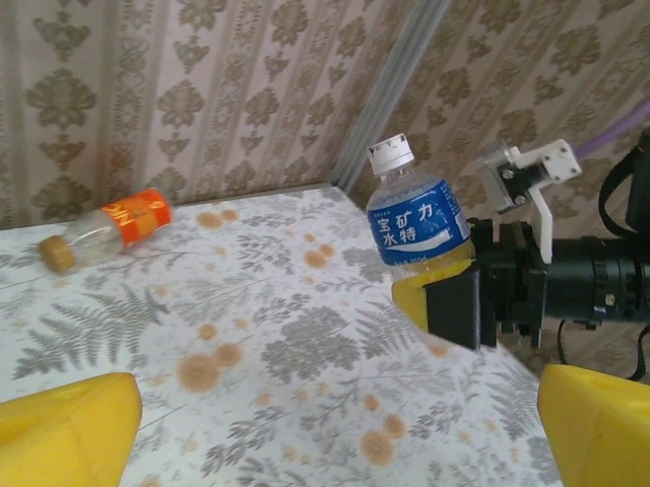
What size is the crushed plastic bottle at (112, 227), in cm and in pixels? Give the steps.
Real span ≈ 15.6 cm
Edges: (48, 265), (165, 197)
Apparent span = √((165 − 48)² + (265 − 197)²) = 135 px
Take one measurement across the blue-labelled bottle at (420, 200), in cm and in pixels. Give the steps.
Real span ≈ 6.3 cm
Edges: (367, 218), (451, 190)
Apparent span = √((451 − 367)² + (218 − 190)²) = 89 px
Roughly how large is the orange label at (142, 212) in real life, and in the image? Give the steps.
Real span ≈ 7.1 cm
Edges: (117, 225), (167, 200)
Apparent span = √((167 − 117)² + (225 − 200)²) = 56 px
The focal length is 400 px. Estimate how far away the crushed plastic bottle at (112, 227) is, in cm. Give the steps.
Depth = focal length × real span ÷ apparent span = 400 × 15.6 ÷ 135 = 46.2 cm
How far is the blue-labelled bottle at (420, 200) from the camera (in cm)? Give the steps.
Depth = focal length × real span ÷ apparent span = 400 × 6.3 ÷ 89 = 28.3 cm
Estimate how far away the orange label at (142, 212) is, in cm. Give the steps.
Depth = focal length × real span ÷ apparent span = 400 × 7.1 ÷ 56 = 50.7 cm
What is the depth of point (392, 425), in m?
0.48
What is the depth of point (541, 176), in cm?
23.7
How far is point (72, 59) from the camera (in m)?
0.41
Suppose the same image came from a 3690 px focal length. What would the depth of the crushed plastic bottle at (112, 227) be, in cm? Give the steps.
Depth = focal length × real span ÷ apparent span = 3690 × 15.6 ÷ 135 = 426.4 cm
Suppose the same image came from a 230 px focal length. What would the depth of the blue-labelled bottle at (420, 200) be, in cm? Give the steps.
Depth = focal length × real span ÷ apparent span = 230 × 6.3 ÷ 89 = 16.3 cm
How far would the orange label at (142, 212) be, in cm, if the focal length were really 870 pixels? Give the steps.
Depth = focal length × real span ÷ apparent span = 870 × 7.1 ÷ 56 = 110.3 cm
